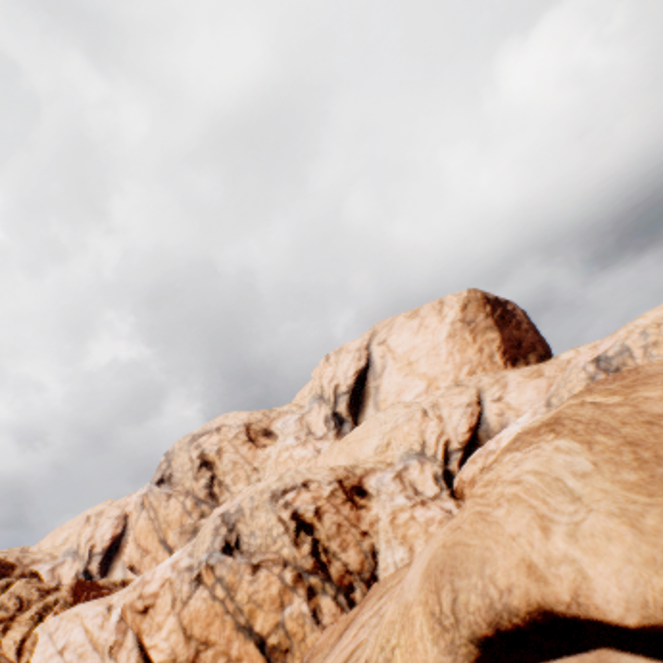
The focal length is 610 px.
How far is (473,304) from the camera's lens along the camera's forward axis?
79.4m

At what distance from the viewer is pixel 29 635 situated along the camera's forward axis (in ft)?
193

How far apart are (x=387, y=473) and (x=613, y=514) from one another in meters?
41.2

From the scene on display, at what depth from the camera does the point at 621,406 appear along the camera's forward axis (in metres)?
9.58

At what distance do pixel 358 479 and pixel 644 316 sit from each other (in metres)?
23.7

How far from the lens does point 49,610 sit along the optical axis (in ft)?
206

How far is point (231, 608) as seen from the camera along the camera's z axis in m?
40.3

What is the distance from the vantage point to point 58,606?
62.0 m

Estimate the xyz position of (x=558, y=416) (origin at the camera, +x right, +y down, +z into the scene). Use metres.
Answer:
(3.64, 1.44, 10.14)

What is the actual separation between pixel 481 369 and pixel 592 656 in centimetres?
6854

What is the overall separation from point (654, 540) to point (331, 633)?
11.2m

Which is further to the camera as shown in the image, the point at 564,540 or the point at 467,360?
the point at 467,360

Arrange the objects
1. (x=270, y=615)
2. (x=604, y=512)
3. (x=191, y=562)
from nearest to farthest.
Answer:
1. (x=604, y=512)
2. (x=270, y=615)
3. (x=191, y=562)

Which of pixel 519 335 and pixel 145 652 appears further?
pixel 519 335

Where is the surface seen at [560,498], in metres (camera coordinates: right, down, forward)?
(3.29, 2.48, 8.93)

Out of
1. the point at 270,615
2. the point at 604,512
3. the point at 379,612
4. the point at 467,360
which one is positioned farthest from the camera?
the point at 467,360

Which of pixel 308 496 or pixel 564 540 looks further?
pixel 308 496

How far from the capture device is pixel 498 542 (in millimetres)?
9210

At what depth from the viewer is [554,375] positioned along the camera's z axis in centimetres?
4876

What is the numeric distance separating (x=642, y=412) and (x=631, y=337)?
3639 cm

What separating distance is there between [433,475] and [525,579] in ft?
131

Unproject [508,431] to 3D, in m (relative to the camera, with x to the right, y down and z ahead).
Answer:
(12.78, 7.61, 45.33)

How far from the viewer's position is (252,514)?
43924 mm
